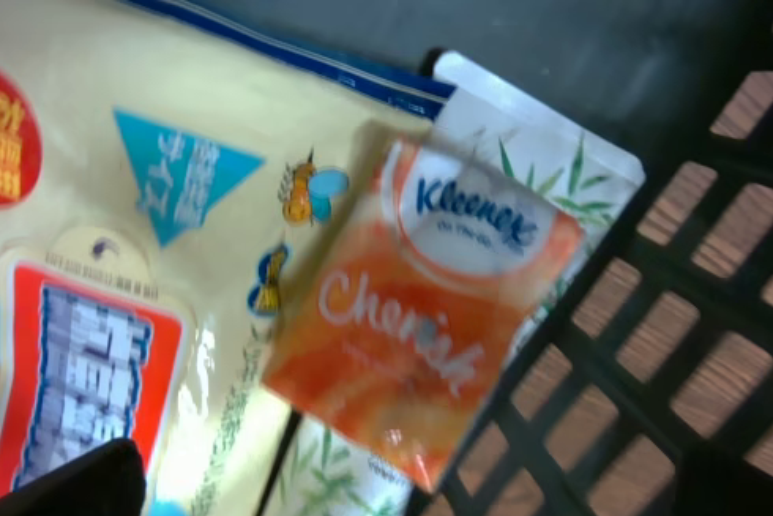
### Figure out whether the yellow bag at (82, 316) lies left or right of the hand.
Left

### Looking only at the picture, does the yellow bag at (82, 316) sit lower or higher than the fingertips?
Higher

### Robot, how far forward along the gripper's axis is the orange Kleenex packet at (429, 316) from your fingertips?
0.034 metres

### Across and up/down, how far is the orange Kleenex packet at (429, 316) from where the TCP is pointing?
Right by 0.008 metres and up by 0.013 metres

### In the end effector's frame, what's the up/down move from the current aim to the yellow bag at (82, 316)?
Up by 0.010 metres

